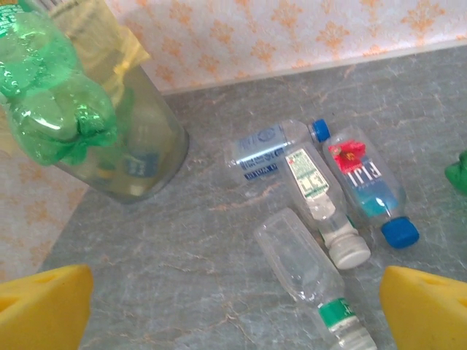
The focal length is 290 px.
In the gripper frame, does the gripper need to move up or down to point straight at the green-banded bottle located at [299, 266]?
Down
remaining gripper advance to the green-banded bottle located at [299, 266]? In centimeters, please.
15.5 centimeters
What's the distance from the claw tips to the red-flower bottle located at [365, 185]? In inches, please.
10.6 inches
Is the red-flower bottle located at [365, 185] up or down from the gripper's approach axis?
Down
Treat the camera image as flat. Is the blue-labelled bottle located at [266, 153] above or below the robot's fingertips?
Above
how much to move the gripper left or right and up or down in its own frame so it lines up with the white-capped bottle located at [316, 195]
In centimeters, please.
Right by 9.3 centimeters, down by 9.8 centimeters
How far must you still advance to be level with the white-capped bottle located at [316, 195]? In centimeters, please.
21.9 centimeters
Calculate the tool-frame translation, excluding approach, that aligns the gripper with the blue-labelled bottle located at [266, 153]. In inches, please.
Right by 1.7 inches, down by 3.3 inches
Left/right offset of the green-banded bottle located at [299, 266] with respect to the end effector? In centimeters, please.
Right by 6.5 centimeters
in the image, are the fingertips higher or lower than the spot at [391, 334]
Higher
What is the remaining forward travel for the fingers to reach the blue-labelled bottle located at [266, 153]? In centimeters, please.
31.5 centimeters
